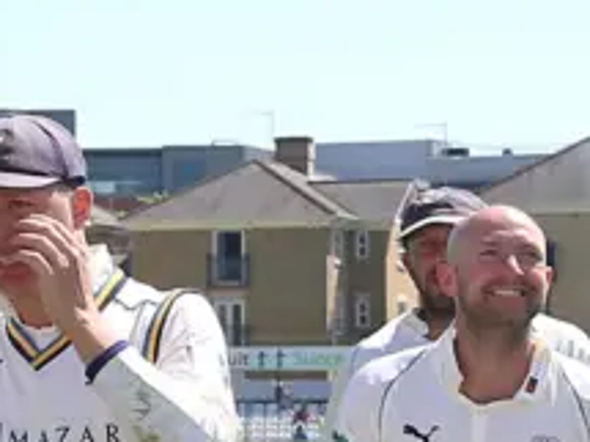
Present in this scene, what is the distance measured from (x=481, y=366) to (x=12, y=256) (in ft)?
4.32

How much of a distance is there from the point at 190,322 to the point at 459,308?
29.4 inches

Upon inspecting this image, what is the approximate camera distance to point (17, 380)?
256 inches

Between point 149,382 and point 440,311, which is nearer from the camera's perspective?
point 149,382

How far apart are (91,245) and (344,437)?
2.84ft

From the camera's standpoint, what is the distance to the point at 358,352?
8.87m

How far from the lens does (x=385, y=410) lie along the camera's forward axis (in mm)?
6937

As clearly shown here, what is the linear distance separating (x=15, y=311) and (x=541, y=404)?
1.36 metres

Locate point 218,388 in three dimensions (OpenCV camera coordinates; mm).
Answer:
(-185, 404, 6348)

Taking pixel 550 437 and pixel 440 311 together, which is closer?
pixel 550 437

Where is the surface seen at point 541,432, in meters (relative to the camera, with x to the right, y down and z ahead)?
(0.63, 0.54, 6.74)

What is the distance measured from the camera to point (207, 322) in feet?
21.7

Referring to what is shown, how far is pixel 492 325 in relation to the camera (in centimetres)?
675

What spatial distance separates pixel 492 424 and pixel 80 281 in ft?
4.08

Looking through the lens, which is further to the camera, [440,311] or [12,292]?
[440,311]

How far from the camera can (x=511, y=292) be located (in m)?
6.72

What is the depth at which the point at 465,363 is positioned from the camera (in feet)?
22.5

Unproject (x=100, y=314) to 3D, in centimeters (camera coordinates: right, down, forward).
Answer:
(-46, 22, 620)

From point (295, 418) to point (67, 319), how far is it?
64.4 meters

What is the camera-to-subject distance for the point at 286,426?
71113 mm

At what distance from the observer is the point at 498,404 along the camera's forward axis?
22.2 feet
